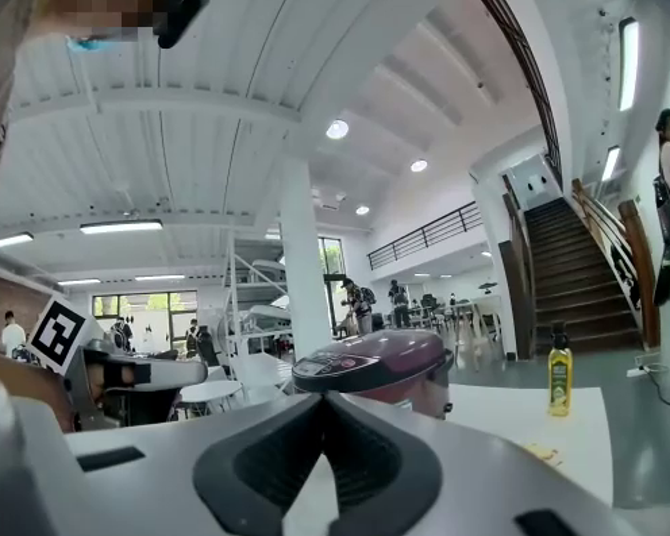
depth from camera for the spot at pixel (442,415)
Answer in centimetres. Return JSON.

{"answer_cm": 33.9}

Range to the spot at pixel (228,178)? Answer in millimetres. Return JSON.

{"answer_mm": 2352}

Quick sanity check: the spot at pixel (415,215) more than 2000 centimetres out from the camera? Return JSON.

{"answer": false}

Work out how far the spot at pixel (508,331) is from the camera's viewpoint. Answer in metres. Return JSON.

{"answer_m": 1.832}

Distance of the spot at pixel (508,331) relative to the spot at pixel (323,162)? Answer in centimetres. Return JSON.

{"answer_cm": 638.8}

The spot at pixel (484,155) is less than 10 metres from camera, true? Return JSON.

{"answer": true}

